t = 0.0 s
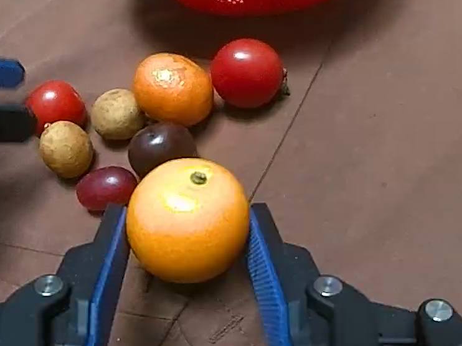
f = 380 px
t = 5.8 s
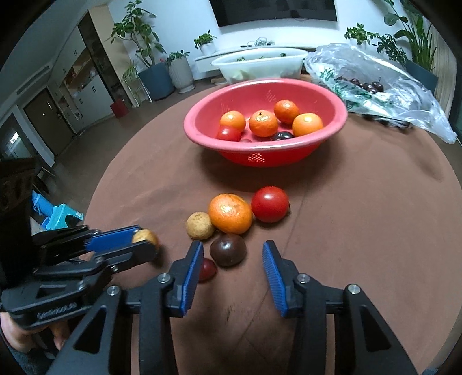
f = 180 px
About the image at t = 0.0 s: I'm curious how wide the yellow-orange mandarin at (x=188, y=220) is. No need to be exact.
4 centimetres
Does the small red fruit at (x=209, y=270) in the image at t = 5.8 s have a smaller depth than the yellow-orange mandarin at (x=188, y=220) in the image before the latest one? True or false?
false
